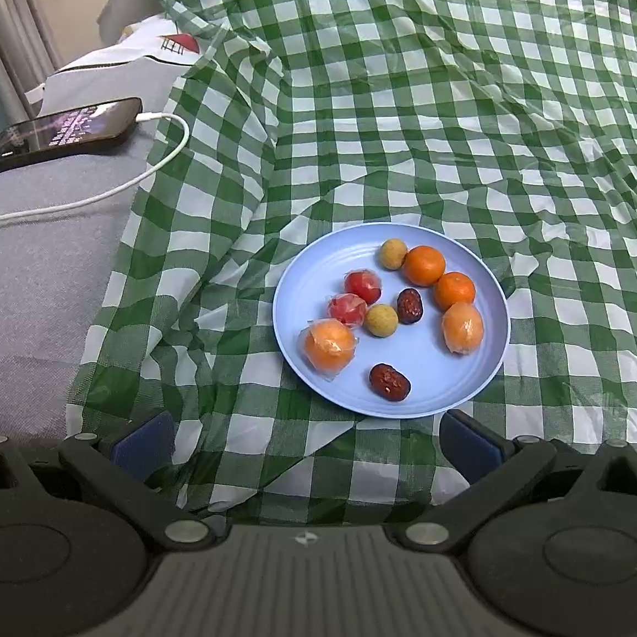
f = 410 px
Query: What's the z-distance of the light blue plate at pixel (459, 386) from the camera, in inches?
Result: 11.9 in
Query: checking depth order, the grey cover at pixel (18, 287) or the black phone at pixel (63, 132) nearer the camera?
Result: the grey cover
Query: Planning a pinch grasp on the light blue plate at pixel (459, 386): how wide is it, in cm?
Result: 19.8 cm
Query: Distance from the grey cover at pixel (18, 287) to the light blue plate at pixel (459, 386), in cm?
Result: 32.1 cm
